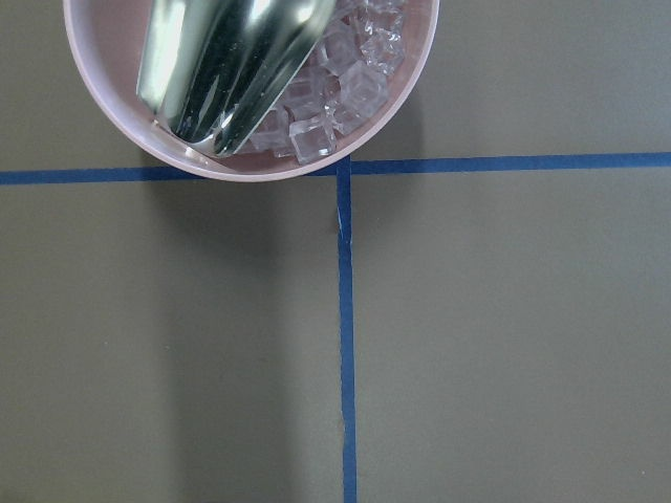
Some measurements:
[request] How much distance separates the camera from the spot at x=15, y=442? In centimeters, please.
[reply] The spot at x=15, y=442 sits about 36.4 cm away.
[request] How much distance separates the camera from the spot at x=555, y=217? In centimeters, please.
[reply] The spot at x=555, y=217 sits about 34.8 cm away.
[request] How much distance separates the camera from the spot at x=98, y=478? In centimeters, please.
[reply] The spot at x=98, y=478 sits about 36.3 cm away.
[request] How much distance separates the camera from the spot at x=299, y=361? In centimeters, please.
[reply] The spot at x=299, y=361 sits about 35.6 cm away.
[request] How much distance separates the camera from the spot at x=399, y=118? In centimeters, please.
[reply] The spot at x=399, y=118 sits about 34.9 cm away.
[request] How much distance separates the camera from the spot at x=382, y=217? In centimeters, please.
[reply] The spot at x=382, y=217 sits about 35.1 cm away.
